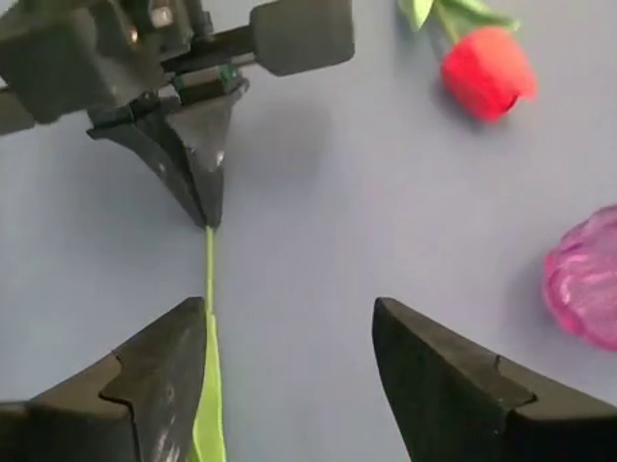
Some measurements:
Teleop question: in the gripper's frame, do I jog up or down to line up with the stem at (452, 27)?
up
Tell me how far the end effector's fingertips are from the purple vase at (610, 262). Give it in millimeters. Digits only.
143
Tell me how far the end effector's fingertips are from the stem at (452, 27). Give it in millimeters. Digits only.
230
